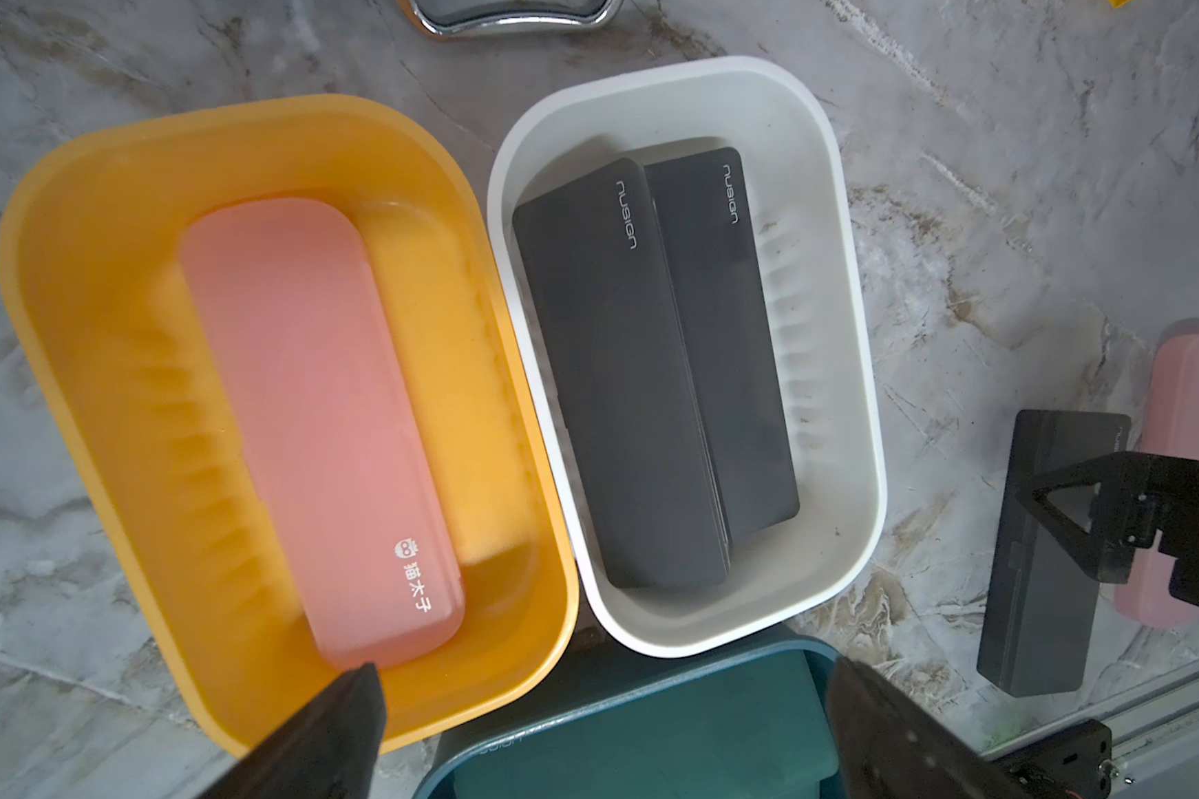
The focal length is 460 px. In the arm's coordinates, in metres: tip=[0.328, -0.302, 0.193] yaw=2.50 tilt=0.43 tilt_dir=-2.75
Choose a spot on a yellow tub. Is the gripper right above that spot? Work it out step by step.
Yellow tub: at (101, 210)
Where the gripper would land: (548, 522)
Gap right in the image ≈ -0.163 m
Gap up in the image ≈ 0.119 m
Image right, in the arm's axes = (cos(yaw), sin(yaw)) = (cos(2.50), sin(2.50)) = (-0.801, 0.598)
Image up, in the arm's axes = (-sin(yaw), cos(yaw)) = (-0.598, -0.801)
Move = gap right · image right + gap up · image up = -0.163 · (-0.801, 0.598) + 0.119 · (-0.598, -0.801) = (0.059, -0.193) m
Goal = tip + move = (0.328, -0.302) + (0.059, -0.193) = (0.387, -0.495) m
Distance to move = √(0.059² + (-0.193)²) = 0.202 m
Lined up (within 0.02 m)? 0.202 ≥ 0.02, so no
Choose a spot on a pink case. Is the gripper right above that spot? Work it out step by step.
Pink case: at (276, 265)
Where the gripper would land: (548, 522)
Gap right in the image ≈ -0.115 m
Gap up in the image ≈ 0.107 m
Image right, in the arm's axes = (cos(yaw), sin(yaw)) = (cos(2.50), sin(2.50)) = (-0.801, 0.598)
Image up, in the arm's axes = (-sin(yaw), cos(yaw)) = (-0.598, -0.801)
Move = gap right · image right + gap up · image up = -0.115 · (-0.801, 0.598) + 0.107 · (-0.598, -0.801) = (0.028, -0.154) m
Goal = tip + move = (0.328, -0.302) + (0.028, -0.154) = (0.356, -0.456) m
Distance to move = √(0.028² + (-0.154)²) = 0.157 m
Lined up (within 0.02 m)? 0.157 ≥ 0.02, so no
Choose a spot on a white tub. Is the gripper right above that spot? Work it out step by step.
White tub: at (703, 104)
Where the gripper would land: (548, 522)
Gap right in the image ≈ 0.073 m
Gap up in the image ≈ 0.173 m
Image right, in the arm's axes = (cos(yaw), sin(yaw)) = (cos(2.50), sin(2.50)) = (-0.801, 0.598)
Image up, in the arm's axes = (-sin(yaw), cos(yaw)) = (-0.598, -0.801)
Move = gap right · image right + gap up · image up = 0.073 · (-0.801, 0.598) + 0.173 · (-0.598, -0.801) = (-0.162, -0.095) m
Goal = tip + move = (0.328, -0.302) + (-0.162, -0.095) = (0.166, -0.397) m
Distance to move = √((-0.162)² + (-0.095)²) = 0.188 m
Lined up (within 0.02 m)? 0.188 ≥ 0.02, so no
